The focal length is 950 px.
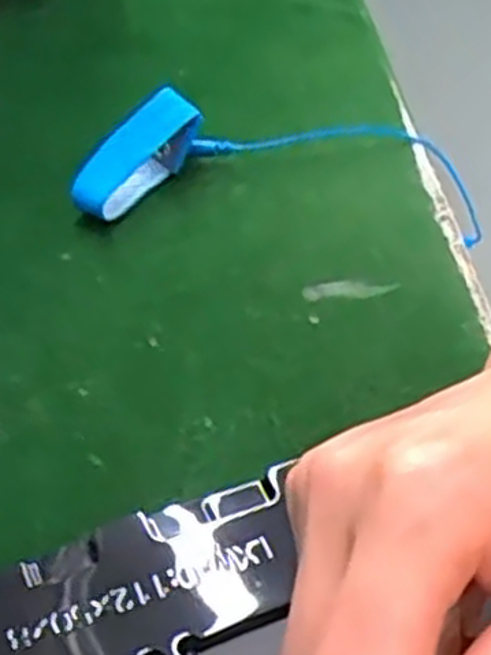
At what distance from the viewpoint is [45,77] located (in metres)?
0.531

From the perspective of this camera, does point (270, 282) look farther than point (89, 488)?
Yes

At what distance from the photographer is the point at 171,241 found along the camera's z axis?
44.9 centimetres

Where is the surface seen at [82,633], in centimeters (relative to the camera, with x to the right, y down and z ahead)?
(-4.9, 9.3, 28.3)

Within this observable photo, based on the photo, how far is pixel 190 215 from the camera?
46.5 centimetres

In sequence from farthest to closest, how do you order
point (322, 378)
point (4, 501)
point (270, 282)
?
1. point (270, 282)
2. point (322, 378)
3. point (4, 501)

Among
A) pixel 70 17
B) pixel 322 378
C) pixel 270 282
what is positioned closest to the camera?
pixel 322 378

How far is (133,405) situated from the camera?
0.373m

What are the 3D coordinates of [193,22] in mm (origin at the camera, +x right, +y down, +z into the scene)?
(-30, -181, 609)

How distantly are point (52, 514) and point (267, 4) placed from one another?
0.397 metres

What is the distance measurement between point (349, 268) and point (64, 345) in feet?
0.426

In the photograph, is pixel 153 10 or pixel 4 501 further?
pixel 153 10

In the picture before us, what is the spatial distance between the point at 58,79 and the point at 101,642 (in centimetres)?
33.4

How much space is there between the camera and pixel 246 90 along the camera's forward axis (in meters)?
0.553

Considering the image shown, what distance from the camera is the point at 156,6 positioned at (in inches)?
24.39

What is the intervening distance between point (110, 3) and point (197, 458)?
36.5cm

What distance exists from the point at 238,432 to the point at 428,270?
0.426 feet

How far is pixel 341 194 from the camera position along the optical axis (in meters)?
0.479

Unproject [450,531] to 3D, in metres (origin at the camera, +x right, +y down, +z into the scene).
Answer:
(0.037, 0.037, 0.167)

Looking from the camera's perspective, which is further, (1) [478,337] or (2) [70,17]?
(2) [70,17]

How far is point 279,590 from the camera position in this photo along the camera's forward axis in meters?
0.295

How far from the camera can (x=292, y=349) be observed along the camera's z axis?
0.395m
